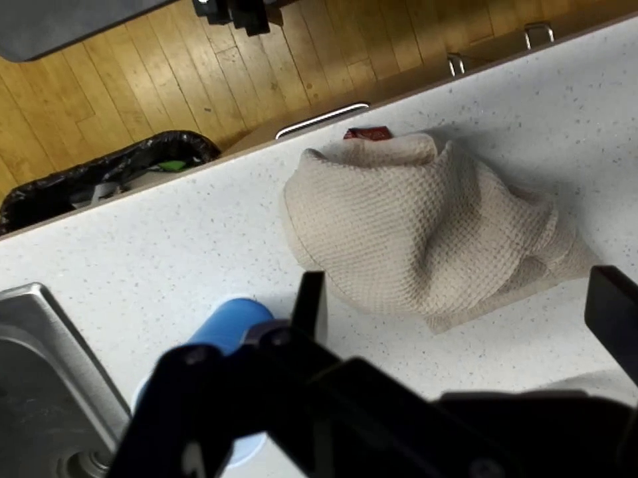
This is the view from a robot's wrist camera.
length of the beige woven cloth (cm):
21.1
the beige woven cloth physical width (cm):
13.0
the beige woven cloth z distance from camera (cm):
33.6
